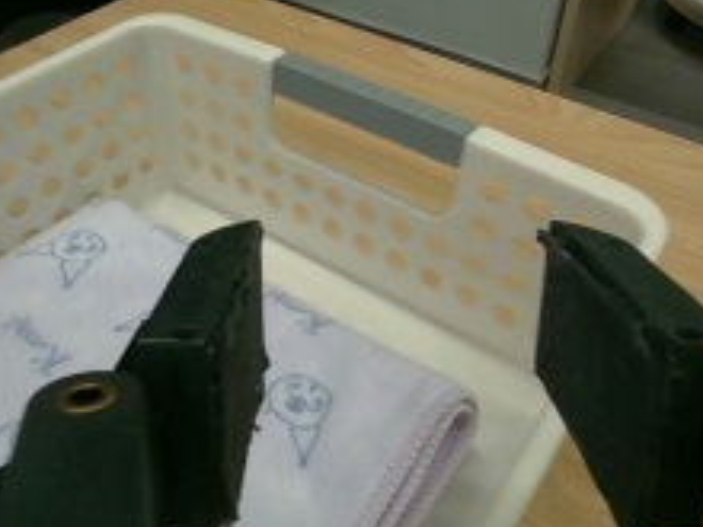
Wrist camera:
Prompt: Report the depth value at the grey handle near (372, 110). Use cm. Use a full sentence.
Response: The camera sees the grey handle near (372, 110) at a depth of 23.1 centimeters.

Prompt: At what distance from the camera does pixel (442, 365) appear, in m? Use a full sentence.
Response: In camera coordinates, pixel (442, 365) has a depth of 0.252 meters.

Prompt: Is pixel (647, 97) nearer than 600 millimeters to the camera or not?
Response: no

